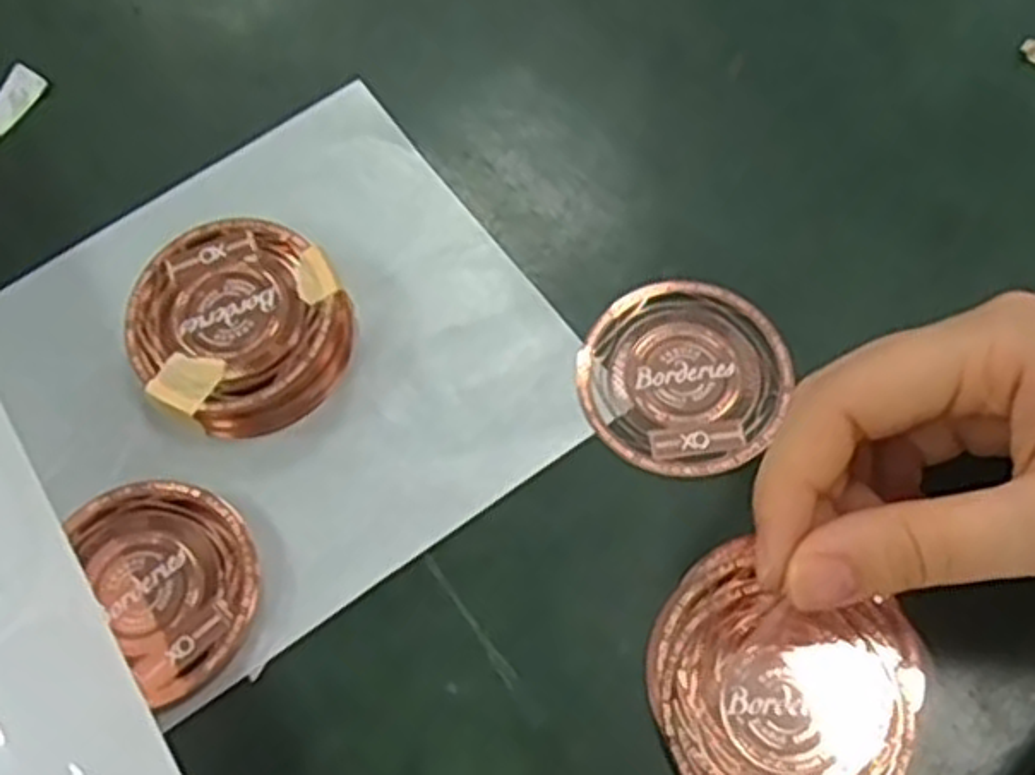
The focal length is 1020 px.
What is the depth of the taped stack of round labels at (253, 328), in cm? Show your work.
Endpoints: (124, 328), (355, 328)
Actual span ≈ 6.8 cm
Apparent span = 355 − 124 = 231 px
Depth = focal length × actual span / apparent span = 1020 × 6.8 / 231 = 30.0 cm
